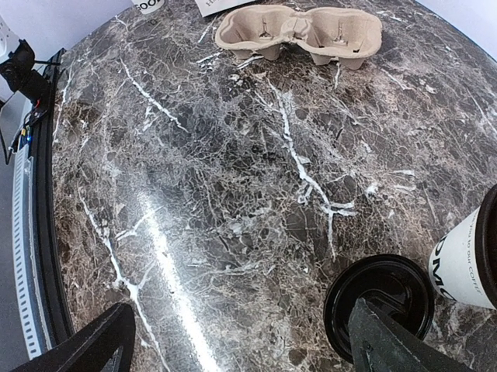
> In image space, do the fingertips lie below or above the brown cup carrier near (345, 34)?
below
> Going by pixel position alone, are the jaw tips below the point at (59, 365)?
no
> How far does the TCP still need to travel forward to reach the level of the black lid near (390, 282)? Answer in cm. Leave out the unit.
6.9
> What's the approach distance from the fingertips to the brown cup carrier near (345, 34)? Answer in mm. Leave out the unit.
301
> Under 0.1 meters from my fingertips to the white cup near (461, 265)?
no
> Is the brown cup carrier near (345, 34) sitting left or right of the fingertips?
right
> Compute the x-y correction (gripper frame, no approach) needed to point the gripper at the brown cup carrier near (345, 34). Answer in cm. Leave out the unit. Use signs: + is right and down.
14.1, -14.4
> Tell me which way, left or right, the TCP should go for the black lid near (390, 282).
right
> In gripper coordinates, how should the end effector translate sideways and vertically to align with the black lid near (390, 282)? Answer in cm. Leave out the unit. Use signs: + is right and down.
12.0, 6.1
